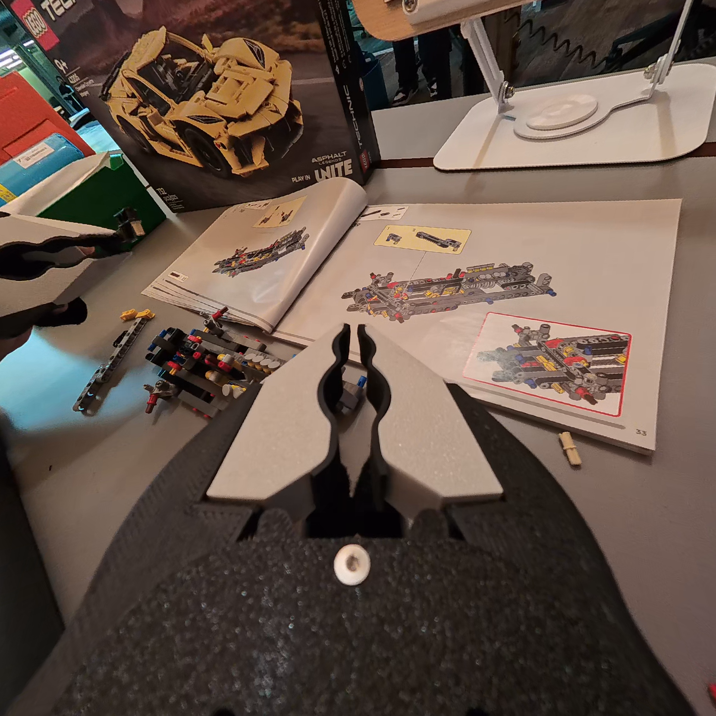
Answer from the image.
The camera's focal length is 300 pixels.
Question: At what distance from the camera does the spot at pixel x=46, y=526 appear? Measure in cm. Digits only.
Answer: 23.6

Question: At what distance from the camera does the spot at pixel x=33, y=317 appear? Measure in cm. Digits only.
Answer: 22.0

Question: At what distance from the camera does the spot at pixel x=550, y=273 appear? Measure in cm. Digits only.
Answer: 21.4

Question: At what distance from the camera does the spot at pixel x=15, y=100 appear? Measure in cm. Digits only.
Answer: 94.6

